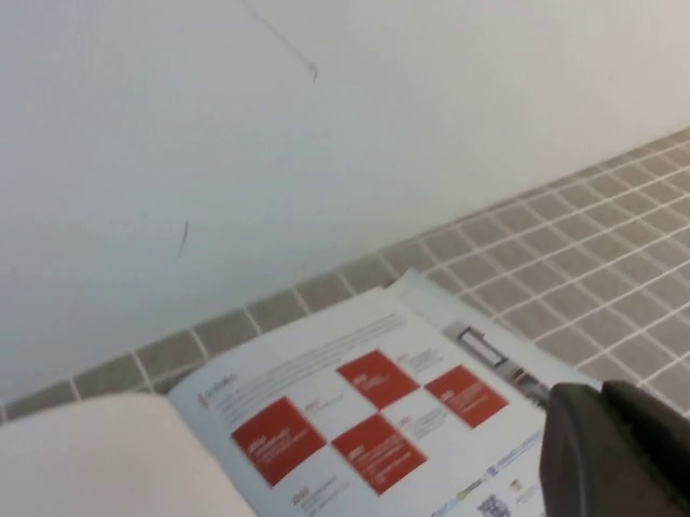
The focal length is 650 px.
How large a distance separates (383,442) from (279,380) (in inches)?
3.98

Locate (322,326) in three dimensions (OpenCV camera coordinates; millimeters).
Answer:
(-17, 55, 594)

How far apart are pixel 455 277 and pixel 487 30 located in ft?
0.799

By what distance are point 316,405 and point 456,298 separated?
0.201 m

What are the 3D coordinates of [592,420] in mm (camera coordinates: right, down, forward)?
(36, 22, 94)

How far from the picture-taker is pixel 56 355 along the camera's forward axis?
1.713 feet

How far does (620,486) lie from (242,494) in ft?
1.287

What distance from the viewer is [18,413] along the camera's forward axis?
0.512 meters

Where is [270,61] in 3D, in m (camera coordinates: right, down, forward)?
(-0.052, -0.151, 0.479)

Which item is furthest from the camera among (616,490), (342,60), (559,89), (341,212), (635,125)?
(635,125)

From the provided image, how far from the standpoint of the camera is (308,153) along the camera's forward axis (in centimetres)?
54.4

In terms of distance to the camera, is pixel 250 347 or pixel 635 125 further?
pixel 635 125

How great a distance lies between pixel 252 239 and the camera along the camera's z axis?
1.840ft

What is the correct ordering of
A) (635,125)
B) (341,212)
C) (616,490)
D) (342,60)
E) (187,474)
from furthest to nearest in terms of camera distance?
(635,125) > (341,212) > (342,60) > (187,474) > (616,490)

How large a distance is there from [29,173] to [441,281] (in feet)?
1.315

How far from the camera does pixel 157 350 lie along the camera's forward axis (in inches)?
22.43

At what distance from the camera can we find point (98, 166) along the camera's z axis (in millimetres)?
443

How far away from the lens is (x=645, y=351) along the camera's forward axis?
0.607 meters

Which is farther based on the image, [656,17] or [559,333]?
[656,17]

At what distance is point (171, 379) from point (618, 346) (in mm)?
403

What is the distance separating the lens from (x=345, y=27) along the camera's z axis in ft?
1.650

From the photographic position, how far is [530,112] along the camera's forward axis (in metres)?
0.703
